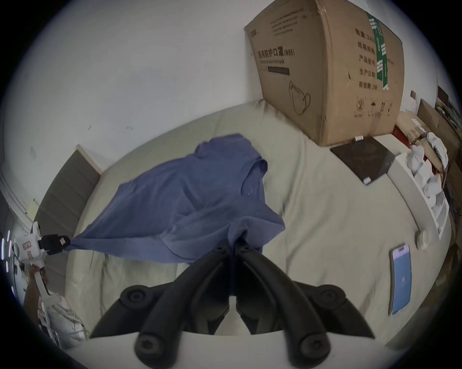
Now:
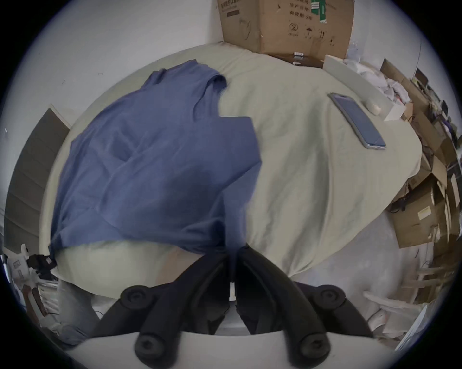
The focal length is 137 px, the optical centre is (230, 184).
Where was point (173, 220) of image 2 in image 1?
out of view
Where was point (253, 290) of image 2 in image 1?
on the gripper
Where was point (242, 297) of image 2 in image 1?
on the gripper
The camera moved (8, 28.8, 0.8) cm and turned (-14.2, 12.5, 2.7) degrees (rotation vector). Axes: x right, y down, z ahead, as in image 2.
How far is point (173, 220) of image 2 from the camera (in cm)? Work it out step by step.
Match in image 1: out of view, so can't triangulate
Depth by eye ≈ 12.5 cm
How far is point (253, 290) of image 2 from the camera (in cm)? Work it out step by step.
Match in image 1: it moves with the camera, so can't triangulate
Depth by eye ≈ 6.4 cm
